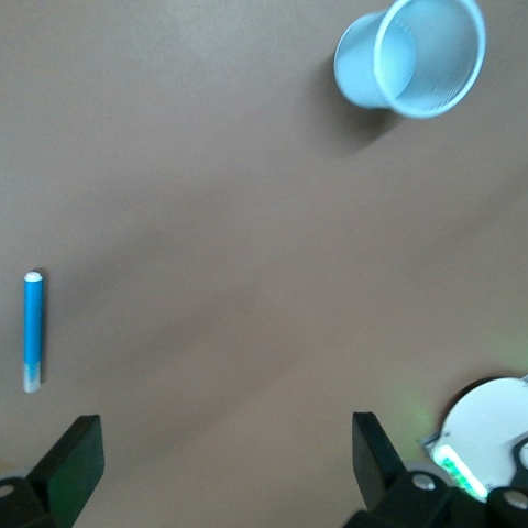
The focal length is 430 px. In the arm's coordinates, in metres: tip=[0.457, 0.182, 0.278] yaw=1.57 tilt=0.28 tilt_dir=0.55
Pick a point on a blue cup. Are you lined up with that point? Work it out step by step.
Blue cup: at (411, 54)
Where the gripper would land: (198, 228)
Error right in the image ≈ 0.207 m
Error up in the image ≈ 0.160 m
Image right, in the arm's axes = (cos(yaw), sin(yaw)) = (cos(1.57), sin(1.57)) = (0.001, 1.000)
Image up, in the arm's axes = (-sin(yaw), cos(yaw)) = (-1.000, 0.001)
Move = error right × image right + error up × image up = 0.207 × (0.001, 1.000) + 0.160 × (-1.000, 0.001) = (-0.160, 0.207) m
New position = tip + move = (0.457, 0.182) + (-0.160, 0.207) = (0.297, 0.389) m
Length of the move = √((-0.160)² + 0.207²) = 0.262 m
Lined up (within 0.02 m)? 0.262 ≥ 0.02, so no
